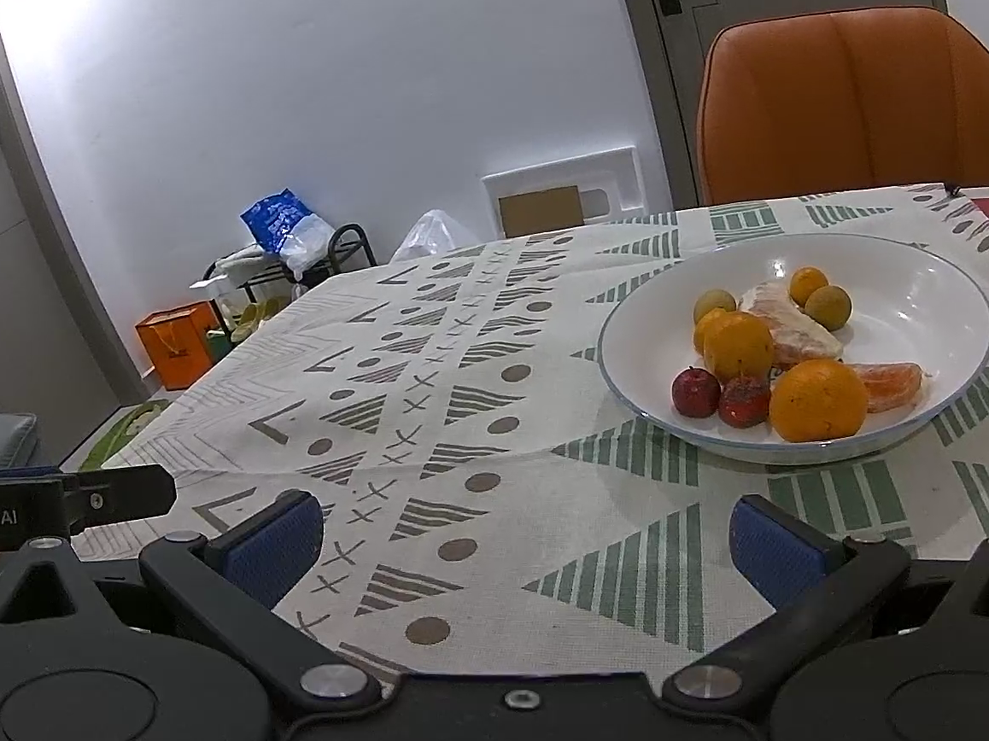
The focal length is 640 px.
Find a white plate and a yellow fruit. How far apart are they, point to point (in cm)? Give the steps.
White plate: at (915, 307), depth ≈ 30.2 cm
Yellow fruit: at (740, 346), depth ≈ 29.6 cm
Difference across the image ≈ 11.2 cm
Depth difference = 30.2 − 29.6 = 0.6 cm
Total distance = √(difference across the image² + depth difference²) = √(11.2² + 0.6²) = 11.2 cm
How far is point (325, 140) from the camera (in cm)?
191.9
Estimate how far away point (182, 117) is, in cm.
199.0
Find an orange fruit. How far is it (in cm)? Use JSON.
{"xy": [820, 399], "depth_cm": 23.8}
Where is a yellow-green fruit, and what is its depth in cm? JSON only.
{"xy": [829, 307], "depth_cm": 32.4}
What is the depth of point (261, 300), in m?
2.136
